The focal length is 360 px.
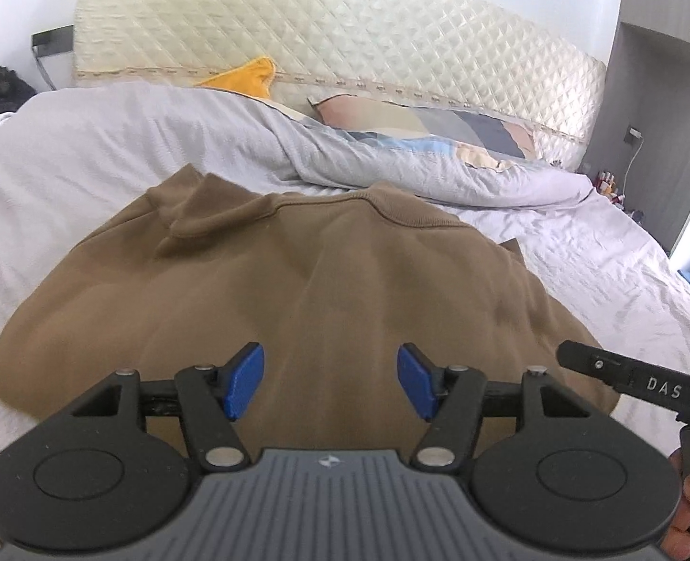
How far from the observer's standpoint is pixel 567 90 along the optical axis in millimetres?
1014

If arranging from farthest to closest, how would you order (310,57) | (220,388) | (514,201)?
1. (310,57)
2. (514,201)
3. (220,388)

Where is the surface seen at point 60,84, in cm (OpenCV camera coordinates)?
(-88.0, -61.6, 74.0)

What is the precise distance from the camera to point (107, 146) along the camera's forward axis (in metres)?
0.52

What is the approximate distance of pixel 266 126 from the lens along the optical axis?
65.2 centimetres

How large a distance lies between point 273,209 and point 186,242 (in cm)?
8.5

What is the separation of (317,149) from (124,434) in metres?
0.67

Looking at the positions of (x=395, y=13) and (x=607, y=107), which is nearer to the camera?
(x=395, y=13)

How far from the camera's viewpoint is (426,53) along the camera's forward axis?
0.91 metres

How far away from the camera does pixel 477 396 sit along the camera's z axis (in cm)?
8.5

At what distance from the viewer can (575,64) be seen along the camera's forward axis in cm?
95.3

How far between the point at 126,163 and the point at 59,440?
610mm

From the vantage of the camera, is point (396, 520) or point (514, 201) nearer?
point (396, 520)

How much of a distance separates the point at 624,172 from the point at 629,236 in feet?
2.57

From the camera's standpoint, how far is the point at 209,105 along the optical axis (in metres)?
0.63

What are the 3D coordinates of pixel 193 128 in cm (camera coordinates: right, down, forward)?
(-27.9, -28.4, 58.9)

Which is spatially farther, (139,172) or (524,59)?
(524,59)

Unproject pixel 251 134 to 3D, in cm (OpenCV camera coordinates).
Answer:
(-17.5, -27.5, 62.9)

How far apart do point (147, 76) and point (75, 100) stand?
297 mm

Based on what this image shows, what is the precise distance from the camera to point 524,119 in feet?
3.48

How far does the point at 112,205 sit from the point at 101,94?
1.128 ft

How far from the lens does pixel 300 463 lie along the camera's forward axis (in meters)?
0.06

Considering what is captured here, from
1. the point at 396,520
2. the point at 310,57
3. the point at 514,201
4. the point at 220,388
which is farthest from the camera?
the point at 310,57
